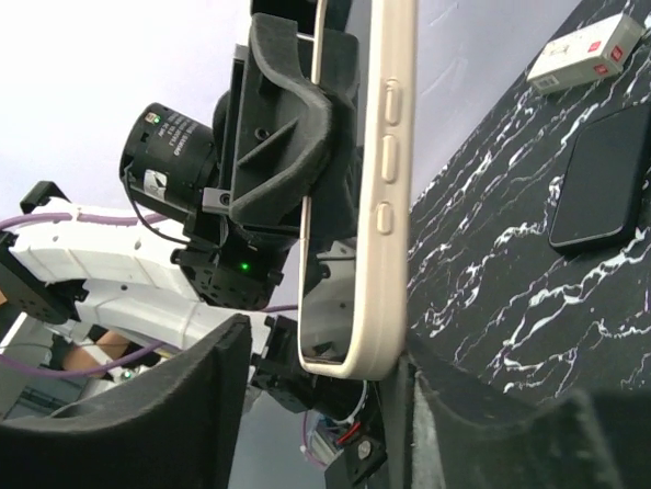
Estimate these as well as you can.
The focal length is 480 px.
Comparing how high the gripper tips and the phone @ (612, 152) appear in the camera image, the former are lower.
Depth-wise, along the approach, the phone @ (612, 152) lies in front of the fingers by 26.8 centimetres.
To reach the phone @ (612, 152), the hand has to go right.
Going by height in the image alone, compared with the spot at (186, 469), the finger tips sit higher.
